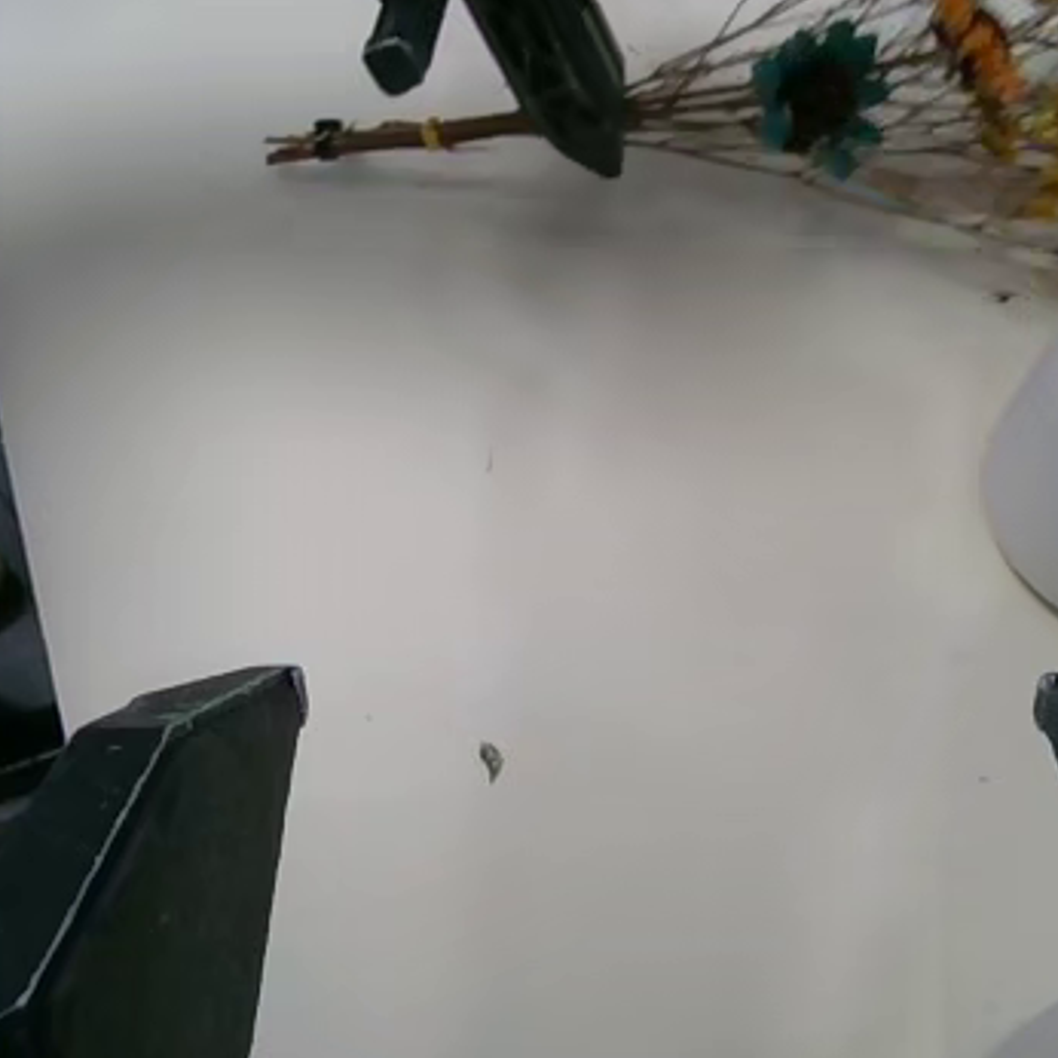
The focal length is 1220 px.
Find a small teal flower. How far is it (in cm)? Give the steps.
Location: (824, 81)
Opposite edges: (814, 28), (832, 174)
Apparent span = √((832 − 814)² + (174 − 28)²) = 147 px
Real span ≈ 3.9 cm
Depth = focal length × real span ÷ apparent span = 1220 × 3.9 ÷ 147 = 32.4 cm
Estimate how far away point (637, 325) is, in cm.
34.2
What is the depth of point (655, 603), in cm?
29.5
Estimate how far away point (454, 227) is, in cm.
35.9
